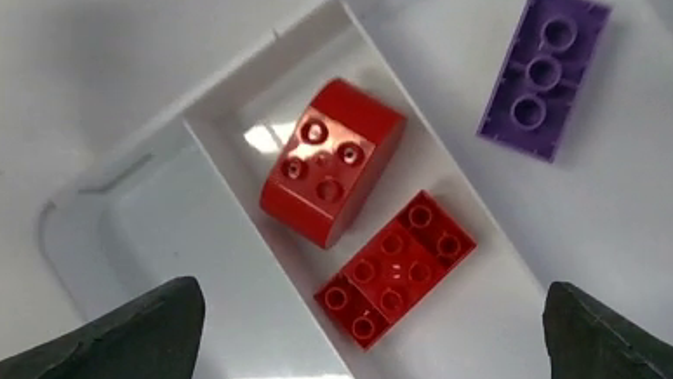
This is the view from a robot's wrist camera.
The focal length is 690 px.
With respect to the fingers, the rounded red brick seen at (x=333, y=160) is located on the left.
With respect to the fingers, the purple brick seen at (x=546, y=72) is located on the right.
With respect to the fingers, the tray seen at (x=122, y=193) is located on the left.
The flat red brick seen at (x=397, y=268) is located 123 millimeters from the end effector's fingertips.
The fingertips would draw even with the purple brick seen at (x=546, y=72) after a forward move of 131 millimeters.
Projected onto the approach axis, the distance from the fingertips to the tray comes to 119 millimeters.
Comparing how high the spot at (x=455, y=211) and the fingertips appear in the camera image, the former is higher.
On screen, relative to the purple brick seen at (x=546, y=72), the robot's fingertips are lower.
